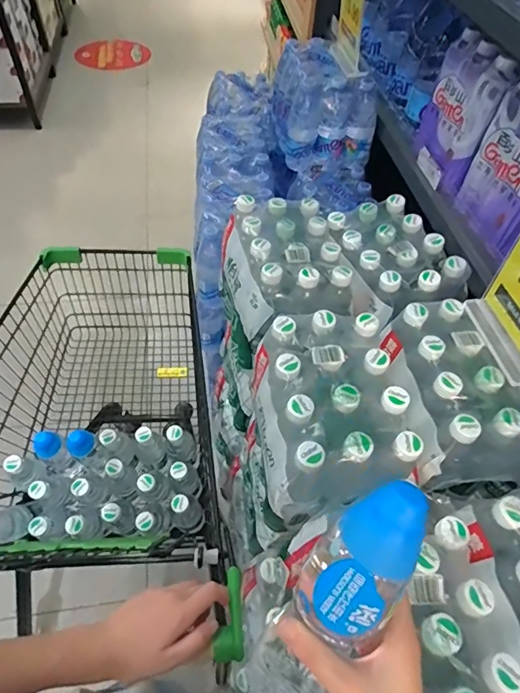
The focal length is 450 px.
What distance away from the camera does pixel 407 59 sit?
1049mm

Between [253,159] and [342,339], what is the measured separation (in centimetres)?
77.0

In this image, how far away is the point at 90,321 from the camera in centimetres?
131.4

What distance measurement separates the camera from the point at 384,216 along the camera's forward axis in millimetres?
846

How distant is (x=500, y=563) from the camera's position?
1.615 ft

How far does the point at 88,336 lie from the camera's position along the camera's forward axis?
1.334m

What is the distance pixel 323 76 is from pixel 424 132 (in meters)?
0.285

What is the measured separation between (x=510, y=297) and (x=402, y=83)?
709 mm

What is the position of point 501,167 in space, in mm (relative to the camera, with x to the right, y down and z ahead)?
(396, -294, 744)

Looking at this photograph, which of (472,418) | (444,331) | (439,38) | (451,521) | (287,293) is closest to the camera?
(451,521)

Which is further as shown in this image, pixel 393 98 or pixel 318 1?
pixel 318 1

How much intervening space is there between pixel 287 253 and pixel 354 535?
21.08 inches

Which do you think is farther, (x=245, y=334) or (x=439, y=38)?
(x=439, y=38)

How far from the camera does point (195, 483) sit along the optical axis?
41.68 inches

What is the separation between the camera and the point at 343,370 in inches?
23.64

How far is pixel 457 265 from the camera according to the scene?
75.4cm

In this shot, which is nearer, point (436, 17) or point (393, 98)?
point (436, 17)

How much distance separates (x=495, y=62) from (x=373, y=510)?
2.646 feet

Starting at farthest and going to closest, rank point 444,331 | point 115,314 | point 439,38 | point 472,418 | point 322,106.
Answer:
point 115,314 → point 322,106 → point 439,38 → point 444,331 → point 472,418

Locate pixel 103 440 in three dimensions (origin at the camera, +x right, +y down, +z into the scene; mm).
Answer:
(-323, 193, 934)

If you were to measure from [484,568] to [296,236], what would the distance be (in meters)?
0.555

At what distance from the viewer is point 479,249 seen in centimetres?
82.0

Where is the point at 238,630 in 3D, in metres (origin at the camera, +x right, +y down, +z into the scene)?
(-0.023, 0.304, 0.485)
